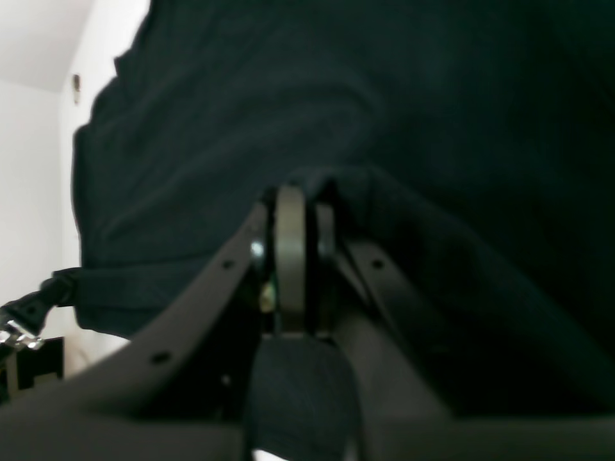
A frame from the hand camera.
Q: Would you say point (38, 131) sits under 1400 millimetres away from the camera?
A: Yes.
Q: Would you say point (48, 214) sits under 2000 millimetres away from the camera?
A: Yes.
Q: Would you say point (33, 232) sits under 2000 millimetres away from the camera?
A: Yes.
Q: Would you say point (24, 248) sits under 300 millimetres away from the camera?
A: No.
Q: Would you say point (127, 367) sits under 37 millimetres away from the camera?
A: No.
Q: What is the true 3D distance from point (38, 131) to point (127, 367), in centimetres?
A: 102.5
